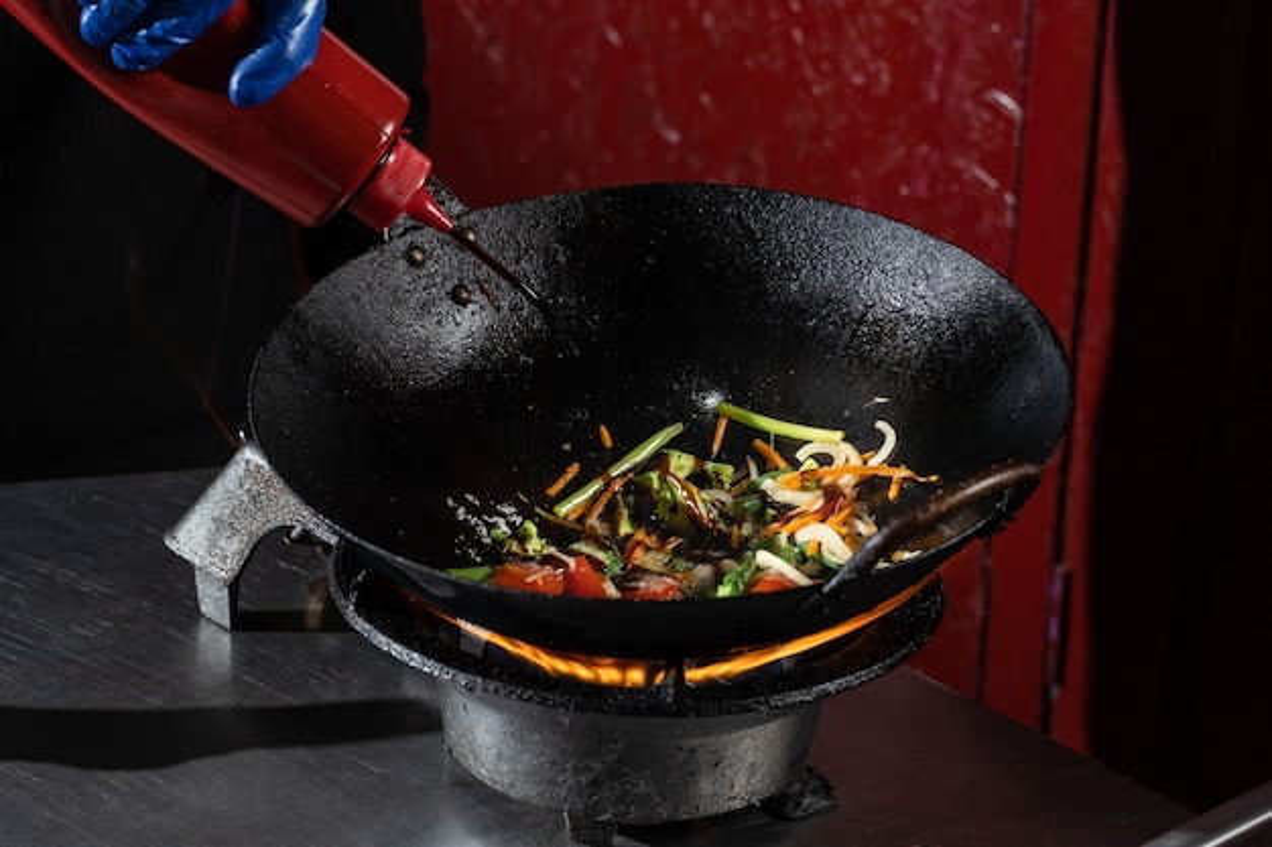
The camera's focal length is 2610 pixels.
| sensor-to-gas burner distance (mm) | 1057 |
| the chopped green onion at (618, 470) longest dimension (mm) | 71 |
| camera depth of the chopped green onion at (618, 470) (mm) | 1179 |
